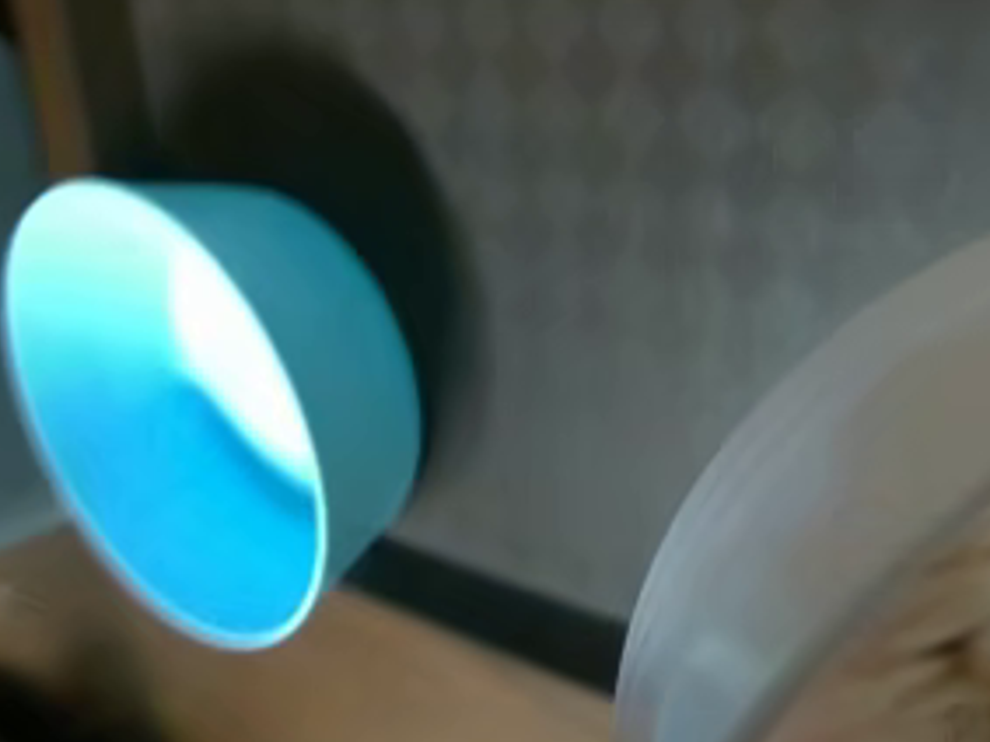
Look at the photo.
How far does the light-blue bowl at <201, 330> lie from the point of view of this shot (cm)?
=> Looks like 32.3 cm.
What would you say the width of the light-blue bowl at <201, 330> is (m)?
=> Looks like 0.115 m.
